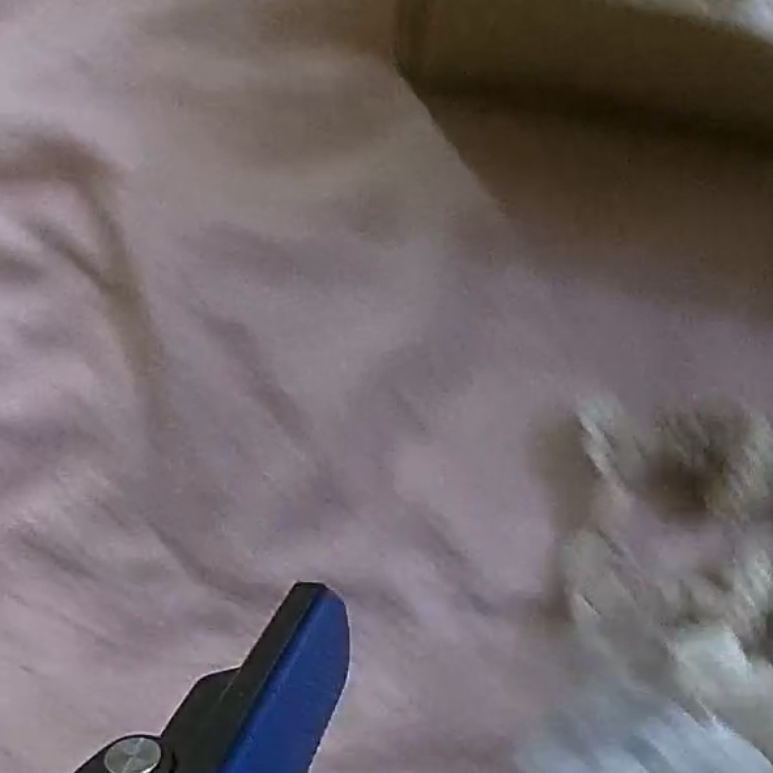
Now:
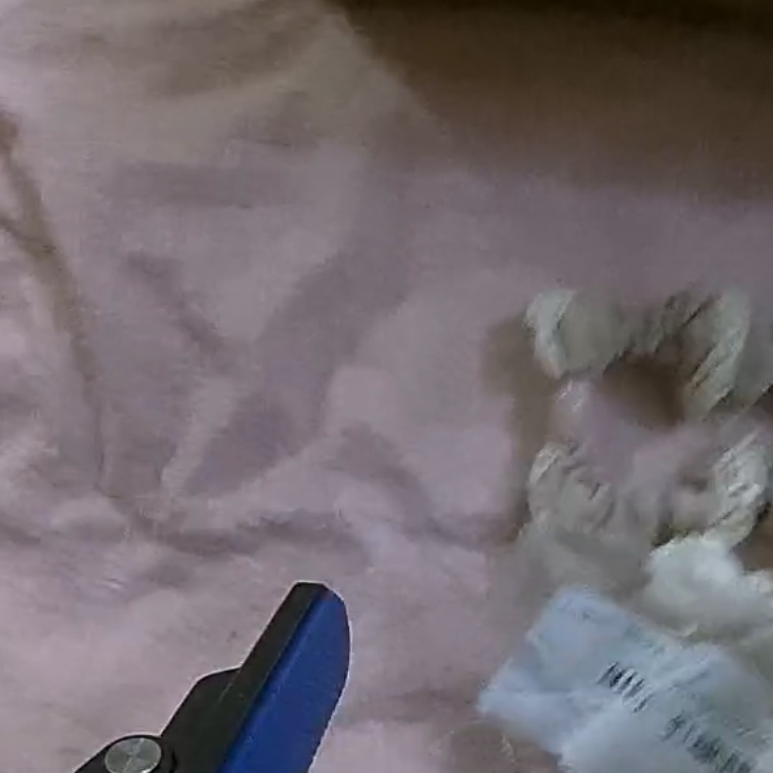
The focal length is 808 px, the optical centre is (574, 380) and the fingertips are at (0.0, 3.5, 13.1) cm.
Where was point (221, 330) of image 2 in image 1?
[295, 398]
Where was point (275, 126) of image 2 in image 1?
[357, 207]
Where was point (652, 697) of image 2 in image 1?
[666, 765]
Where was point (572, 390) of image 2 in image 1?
[617, 492]
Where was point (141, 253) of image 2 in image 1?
[221, 313]
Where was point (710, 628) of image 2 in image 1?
[722, 708]
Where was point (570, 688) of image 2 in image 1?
[593, 753]
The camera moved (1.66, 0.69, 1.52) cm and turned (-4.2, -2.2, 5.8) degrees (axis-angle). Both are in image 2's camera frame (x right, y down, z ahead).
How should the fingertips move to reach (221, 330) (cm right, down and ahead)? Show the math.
Match in image 1: (295, 398)
Lens distortion: too large to triangulate
Estimated depth ≈ 14.1 cm
Right of the camera ≈ -6.6 cm
Down from the camera ≈ -0.9 cm
From the fingertips = (right, down, depth) - fingertips = (-6.6, -0.9, 14.1) - (0.0, 3.5, 13.1) = (-6.6, -4.4, 1.0) cm
Between the fingers? no
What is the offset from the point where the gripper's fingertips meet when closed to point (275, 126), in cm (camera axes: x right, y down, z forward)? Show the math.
Match in image 1: (357, 207)
Lens distortion: too large to triangulate
Estimated depth ≈ 14.8 cm
Right of the camera ≈ -6.0 cm
Down from the camera ≈ -5.1 cm
From the fingertips = (right, down, depth) - fingertips = (-6.0, -5.1, 14.8) - (0.0, 3.5, 13.1) = (-6.0, -8.6, 1.7) cm
Between the fingers? no
